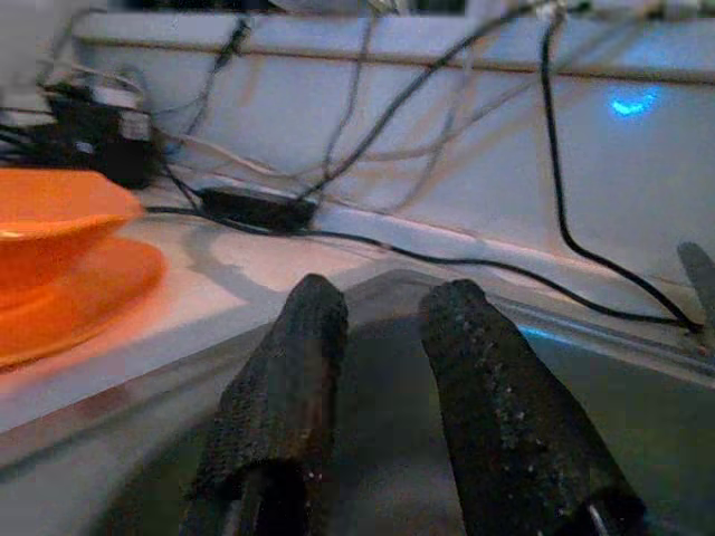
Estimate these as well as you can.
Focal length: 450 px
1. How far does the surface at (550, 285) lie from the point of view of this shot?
about 0.406m
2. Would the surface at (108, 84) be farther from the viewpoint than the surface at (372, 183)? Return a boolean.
true
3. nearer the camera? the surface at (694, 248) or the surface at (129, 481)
the surface at (129, 481)
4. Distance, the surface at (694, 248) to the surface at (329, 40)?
about 0.383m
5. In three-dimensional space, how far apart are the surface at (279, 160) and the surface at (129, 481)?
about 0.439m
